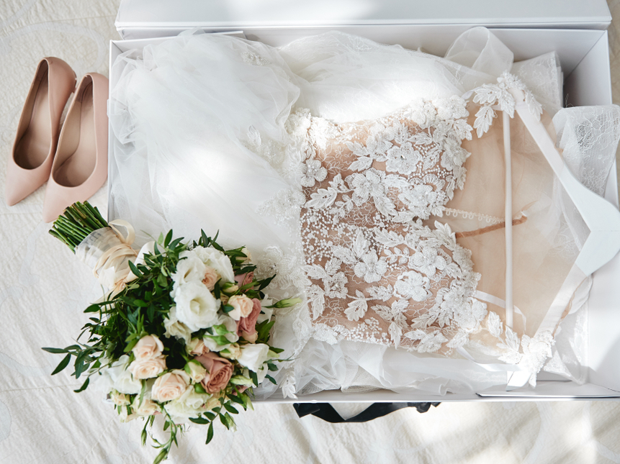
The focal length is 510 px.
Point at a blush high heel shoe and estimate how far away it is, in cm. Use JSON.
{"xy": [80, 148], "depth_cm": 82.5}
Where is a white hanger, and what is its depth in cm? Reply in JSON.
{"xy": [581, 197], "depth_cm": 65.0}
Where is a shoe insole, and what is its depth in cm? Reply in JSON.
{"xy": [81, 147], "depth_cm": 82.5}
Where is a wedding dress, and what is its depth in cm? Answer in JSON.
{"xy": [369, 197], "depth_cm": 65.5}
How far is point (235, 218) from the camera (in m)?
0.645
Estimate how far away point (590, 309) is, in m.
0.740
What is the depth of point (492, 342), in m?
0.672
